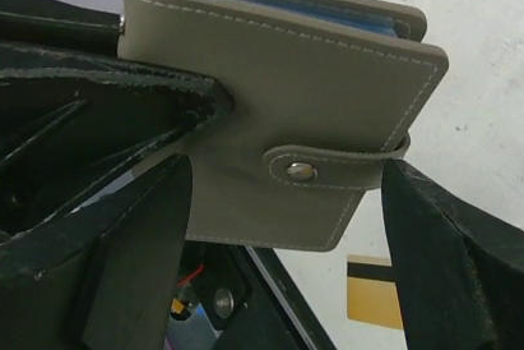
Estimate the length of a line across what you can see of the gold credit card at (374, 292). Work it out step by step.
Real size ≈ 5.2 cm
Opposite edges: (374, 258), (374, 323)
Apparent size = 323 − 258 = 65 px
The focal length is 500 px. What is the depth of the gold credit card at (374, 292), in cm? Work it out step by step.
Distance = focal length × real size / apparent size = 500 × 5.2 / 65 = 40.0 cm
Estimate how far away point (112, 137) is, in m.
0.140
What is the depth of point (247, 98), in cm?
13.6
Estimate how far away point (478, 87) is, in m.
0.381
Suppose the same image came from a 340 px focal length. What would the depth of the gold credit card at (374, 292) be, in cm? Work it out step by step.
Distance = focal length × real size / apparent size = 340 × 5.2 / 65 = 27.2 cm
